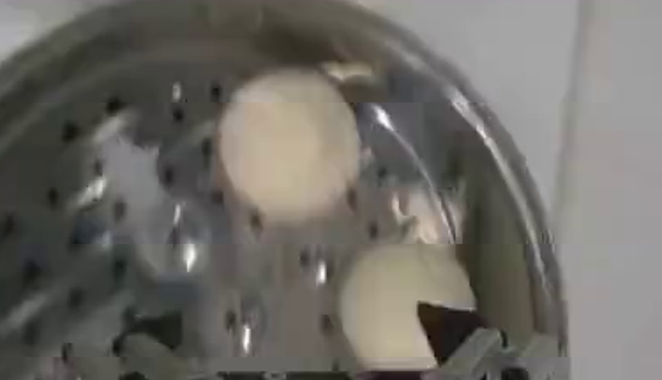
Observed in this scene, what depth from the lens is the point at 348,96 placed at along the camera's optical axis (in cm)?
30.5

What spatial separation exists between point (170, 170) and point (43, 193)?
0.062 m

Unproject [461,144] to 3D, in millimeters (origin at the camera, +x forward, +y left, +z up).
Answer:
(296, -64, 23)

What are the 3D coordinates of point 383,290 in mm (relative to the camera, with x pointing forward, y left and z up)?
(297, -26, -51)

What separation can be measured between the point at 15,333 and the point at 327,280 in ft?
0.515

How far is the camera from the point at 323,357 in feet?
1.020

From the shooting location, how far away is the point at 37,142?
26.2 centimetres

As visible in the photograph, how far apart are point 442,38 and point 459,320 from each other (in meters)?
0.414

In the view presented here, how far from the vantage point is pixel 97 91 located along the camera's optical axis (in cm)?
27.7

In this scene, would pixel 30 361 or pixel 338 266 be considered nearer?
pixel 30 361

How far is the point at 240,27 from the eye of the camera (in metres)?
0.270

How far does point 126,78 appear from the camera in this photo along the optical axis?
28.4 centimetres

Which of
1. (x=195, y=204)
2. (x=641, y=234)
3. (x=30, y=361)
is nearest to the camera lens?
(x=30, y=361)

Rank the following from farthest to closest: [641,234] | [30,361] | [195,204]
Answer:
[641,234], [195,204], [30,361]

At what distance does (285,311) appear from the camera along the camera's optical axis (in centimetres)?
30.4

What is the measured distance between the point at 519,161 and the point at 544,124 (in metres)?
0.320

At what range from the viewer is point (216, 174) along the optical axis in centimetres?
29.8

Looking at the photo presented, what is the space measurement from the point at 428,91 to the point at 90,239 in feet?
0.582

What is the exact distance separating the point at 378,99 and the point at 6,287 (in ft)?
0.672

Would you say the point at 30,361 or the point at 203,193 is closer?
the point at 30,361

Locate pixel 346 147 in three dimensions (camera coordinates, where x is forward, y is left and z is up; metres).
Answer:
(0.285, -0.007, 0.021)

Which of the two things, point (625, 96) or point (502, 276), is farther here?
point (625, 96)

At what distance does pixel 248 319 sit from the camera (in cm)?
29.7
